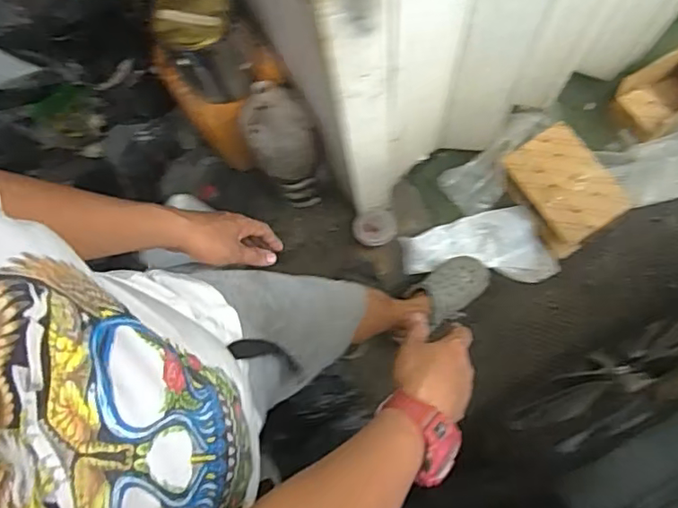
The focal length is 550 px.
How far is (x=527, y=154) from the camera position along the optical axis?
138.1cm

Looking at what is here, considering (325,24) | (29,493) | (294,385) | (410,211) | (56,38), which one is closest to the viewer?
(29,493)

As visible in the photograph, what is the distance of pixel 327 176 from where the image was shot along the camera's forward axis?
1.364m

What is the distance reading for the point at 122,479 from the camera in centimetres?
34.0

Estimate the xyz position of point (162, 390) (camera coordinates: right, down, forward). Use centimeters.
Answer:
(-11.8, 9.0, 39.6)

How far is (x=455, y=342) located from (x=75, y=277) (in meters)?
0.383

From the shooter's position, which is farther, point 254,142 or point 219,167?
point 219,167

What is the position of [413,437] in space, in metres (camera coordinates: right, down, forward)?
(0.064, 0.149, 0.478)

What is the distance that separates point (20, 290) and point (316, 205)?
1.246 meters

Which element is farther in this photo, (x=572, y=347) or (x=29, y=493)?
(x=572, y=347)

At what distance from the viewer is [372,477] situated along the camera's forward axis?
1.398 feet

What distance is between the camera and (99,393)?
334mm

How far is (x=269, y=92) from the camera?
108.3 centimetres

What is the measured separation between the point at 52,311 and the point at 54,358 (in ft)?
0.080

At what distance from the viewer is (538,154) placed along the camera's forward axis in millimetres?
1372

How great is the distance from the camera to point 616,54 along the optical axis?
1.295 metres

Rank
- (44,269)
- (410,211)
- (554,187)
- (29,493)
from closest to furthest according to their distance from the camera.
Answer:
1. (29,493)
2. (44,269)
3. (554,187)
4. (410,211)

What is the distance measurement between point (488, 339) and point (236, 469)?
1104 mm

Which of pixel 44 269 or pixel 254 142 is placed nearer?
pixel 44 269

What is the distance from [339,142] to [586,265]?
0.842m

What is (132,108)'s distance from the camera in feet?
4.800

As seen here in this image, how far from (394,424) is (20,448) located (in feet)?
0.968

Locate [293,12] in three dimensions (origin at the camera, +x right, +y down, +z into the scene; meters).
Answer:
(-0.094, -0.508, 1.111)
